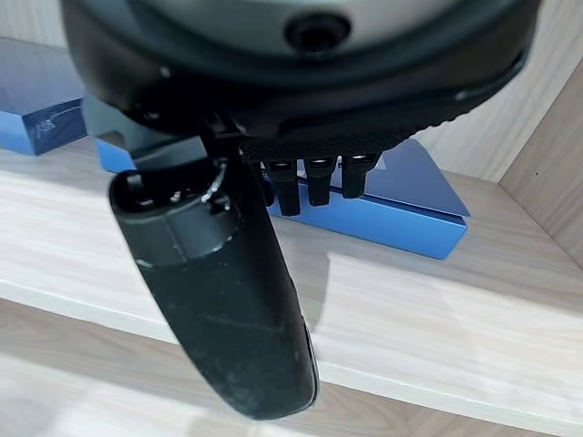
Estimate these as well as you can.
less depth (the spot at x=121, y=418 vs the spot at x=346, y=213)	the spot at x=346, y=213
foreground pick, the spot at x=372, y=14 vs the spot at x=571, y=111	the spot at x=372, y=14
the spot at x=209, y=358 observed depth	71mm
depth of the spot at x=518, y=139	354mm
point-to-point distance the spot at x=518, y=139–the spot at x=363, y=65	426mm
